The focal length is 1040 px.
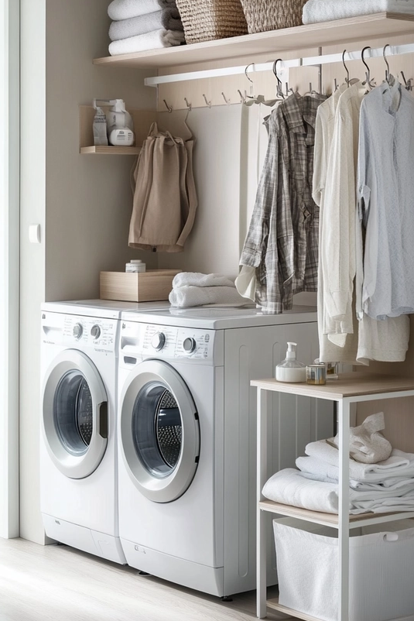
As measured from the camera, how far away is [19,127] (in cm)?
413

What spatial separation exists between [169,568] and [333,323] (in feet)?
3.45

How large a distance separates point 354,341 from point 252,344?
1.12 feet

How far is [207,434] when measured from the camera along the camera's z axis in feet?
10.8

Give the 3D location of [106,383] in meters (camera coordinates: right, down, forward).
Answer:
(-0.36, 0.26, 3.74)

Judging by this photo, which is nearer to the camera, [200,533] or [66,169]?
[200,533]

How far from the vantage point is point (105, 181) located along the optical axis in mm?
4204

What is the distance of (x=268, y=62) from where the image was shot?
12.3 feet

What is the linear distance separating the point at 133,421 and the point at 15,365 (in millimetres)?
793

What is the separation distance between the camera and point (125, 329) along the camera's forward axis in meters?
3.63

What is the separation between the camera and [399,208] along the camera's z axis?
307 cm

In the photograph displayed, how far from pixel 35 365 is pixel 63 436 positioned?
1.07ft

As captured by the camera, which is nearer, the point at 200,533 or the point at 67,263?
the point at 200,533

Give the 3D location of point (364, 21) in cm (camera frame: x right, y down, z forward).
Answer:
(46, -84, 300)

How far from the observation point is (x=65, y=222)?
407 centimetres

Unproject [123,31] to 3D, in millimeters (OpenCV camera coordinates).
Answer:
(-325, -1085, 4017)

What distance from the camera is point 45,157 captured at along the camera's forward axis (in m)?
3.99

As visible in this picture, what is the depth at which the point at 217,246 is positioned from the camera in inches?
162

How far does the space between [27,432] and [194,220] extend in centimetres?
108

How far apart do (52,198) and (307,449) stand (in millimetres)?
1480

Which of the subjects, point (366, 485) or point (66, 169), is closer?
point (366, 485)
